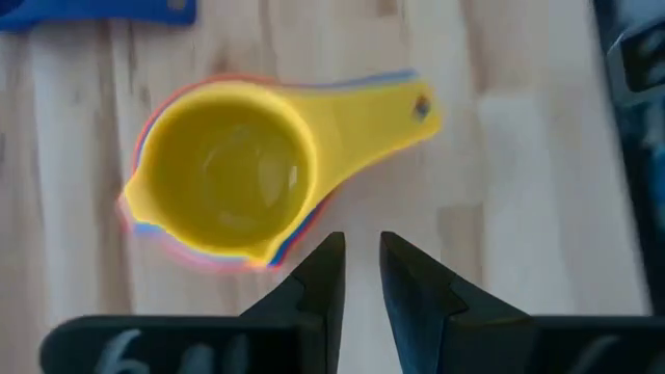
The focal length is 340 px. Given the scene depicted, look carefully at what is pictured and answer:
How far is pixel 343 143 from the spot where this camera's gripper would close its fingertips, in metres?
0.05

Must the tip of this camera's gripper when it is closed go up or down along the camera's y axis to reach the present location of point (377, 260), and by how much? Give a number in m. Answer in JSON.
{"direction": "down", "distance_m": 0.024}

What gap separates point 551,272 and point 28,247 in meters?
0.31

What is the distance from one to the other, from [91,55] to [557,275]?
0.32 metres

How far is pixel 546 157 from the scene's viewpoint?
0.725 feet

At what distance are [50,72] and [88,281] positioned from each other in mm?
123

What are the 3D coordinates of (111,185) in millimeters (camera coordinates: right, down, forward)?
(-128, -3, 192)

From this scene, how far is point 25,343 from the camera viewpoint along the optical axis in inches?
7.14

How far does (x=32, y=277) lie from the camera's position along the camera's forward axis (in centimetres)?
18.4

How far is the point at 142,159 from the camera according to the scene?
131 millimetres

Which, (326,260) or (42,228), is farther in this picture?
(42,228)

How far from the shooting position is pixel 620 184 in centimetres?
22.5

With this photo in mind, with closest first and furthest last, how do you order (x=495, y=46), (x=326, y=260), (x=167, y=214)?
(x=326, y=260), (x=167, y=214), (x=495, y=46)

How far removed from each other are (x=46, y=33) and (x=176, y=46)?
0.07 m

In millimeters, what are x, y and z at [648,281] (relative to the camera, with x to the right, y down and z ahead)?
(208, 60, 221)

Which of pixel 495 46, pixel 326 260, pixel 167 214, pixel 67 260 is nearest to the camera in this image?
pixel 326 260

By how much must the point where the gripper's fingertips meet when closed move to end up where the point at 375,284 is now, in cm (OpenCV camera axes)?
(1.5, 3.8, 9.3)

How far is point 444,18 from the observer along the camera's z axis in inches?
8.75

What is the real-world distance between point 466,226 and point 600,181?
101 millimetres

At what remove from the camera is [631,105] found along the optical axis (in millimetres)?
222

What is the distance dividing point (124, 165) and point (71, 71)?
0.06 m

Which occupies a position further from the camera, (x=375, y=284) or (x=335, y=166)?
(x=375, y=284)

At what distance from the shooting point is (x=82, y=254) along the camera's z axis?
0.616 feet

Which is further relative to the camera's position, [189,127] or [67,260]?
[67,260]

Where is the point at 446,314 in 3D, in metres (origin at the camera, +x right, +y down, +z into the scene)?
(0.020, 0.022, 0.059)

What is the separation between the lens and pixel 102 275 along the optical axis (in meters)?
0.19

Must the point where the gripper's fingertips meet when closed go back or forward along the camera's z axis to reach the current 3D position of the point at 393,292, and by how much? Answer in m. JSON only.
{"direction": "back", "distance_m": 0.021}
